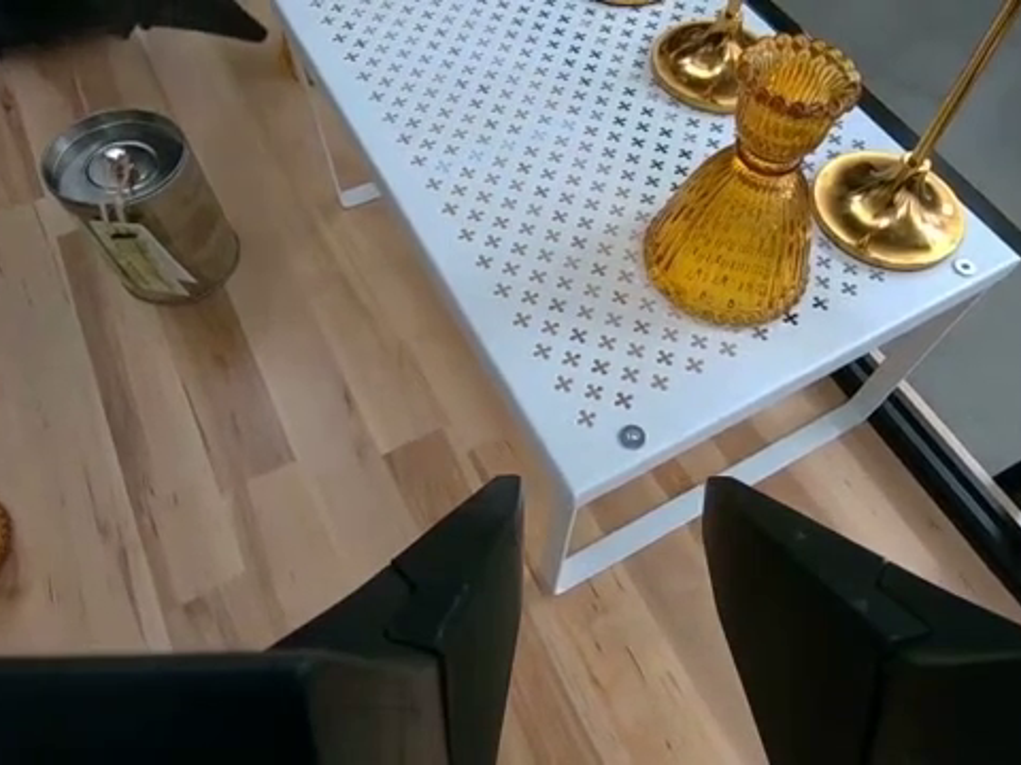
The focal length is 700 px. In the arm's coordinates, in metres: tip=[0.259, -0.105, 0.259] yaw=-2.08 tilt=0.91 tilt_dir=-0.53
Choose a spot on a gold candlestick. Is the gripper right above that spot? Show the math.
Gold candlestick: at (890, 209)
Spot straight below the gripper: (570, 714)
Offset right in the image: about 0.131 m
Offset up in the image: about 0.176 m
Image right, in the arm's axes = (cos(yaw), sin(yaw)) = (cos(-2.08), sin(-2.08)) = (-0.487, -0.873)
Image up, in the arm's axes = (-sin(yaw), cos(yaw)) = (0.873, -0.487)
Move = offset right * image right + offset up * image up = 0.131 * (-0.487, -0.873) + 0.176 * (0.873, -0.487) = (0.090, -0.200) m
Goal = tip + move = (0.259, -0.105) + (0.090, -0.200) = (0.349, -0.305) m
Length of the move = sqrt(0.090^2 + (-0.200)^2) = 0.219 m
Lined up (within 0.02 m)? 0.219 >= 0.02, so no
